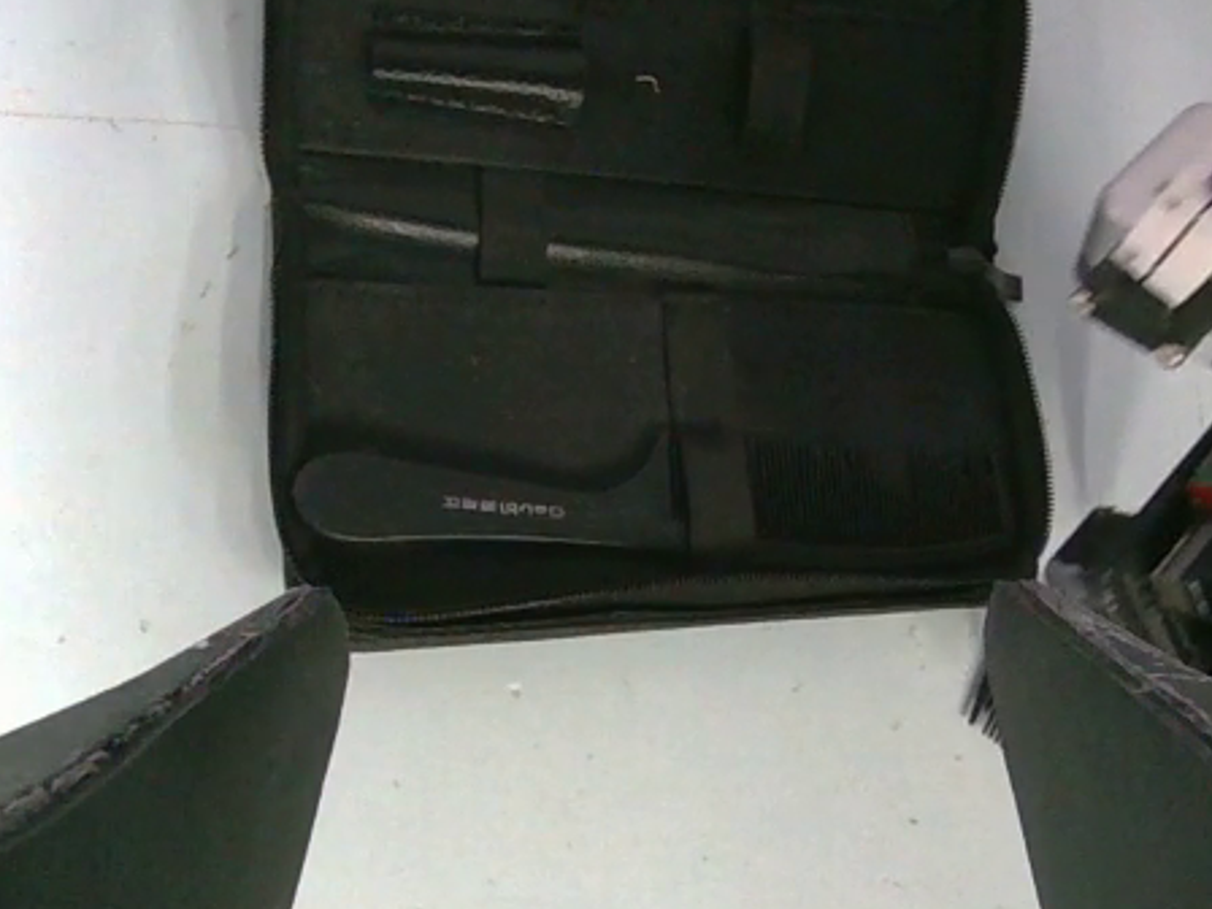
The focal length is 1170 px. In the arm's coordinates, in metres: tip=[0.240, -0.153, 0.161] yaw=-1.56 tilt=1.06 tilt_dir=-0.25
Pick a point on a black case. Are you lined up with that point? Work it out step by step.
Black case: pixel (661, 404)
Spot straight below the gripper: (427, 622)
Offset right in the image ≈ 0.063 m
Offset up in the image ≈ 0.057 m
Image right, in the arm's axes = (cos(yaw), sin(yaw)) = (cos(-1.56), sin(-1.56)) = (0.011, -1.000)
Image up, in the arm's axes = (-sin(yaw), cos(yaw)) = (1.000, 0.011)
Move = offset right × image right + offset up × image up = 0.063 × (0.011, -1.000) + 0.057 × (1.000, 0.011) = (0.058, -0.062) m
Target = tip + move = (0.240, -0.153) + (0.058, -0.062) = (0.298, -0.215) m
Distance to move = √(0.058² + (-0.062)²) = 0.085 m
Lined up (within 0.02 m)? 0.085 ≥ 0.02, so no
